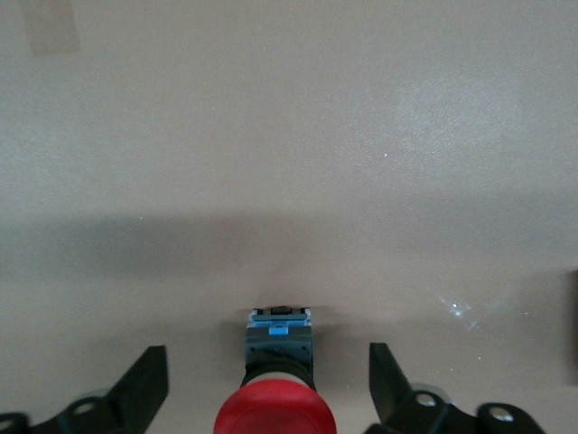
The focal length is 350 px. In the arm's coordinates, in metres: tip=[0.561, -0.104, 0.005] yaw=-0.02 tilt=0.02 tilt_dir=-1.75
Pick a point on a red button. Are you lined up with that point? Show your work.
Red button: pixel (275, 401)
Spot straight below the gripper: (271, 338)
Offset right in the image ≈ 0.006 m
Offset up in the image ≈ 0.012 m, ignoring height (the point only appears below the landing spot because of the viewpoint)
Image right, in the arm's axes = (cos(yaw), sin(yaw)) = (cos(-0.02), sin(-0.02)) = (1.000, -0.020)
Image up, in the arm's axes = (-sin(yaw), cos(yaw)) = (0.020, 1.000)
Move = offset right * image right + offset up * image up = 0.006 * (1.000, -0.020) + 0.012 * (0.020, 1.000) = (0.006, 0.012) m
Target = tip + move = (0.561, -0.104) + (0.006, 0.012) = (0.567, -0.092) m
Distance to move = sqrt(0.006^2 + 0.012^2) = 0.013 m
Lined up (within 0.02 m)? 0.013 < 0.02, so yes
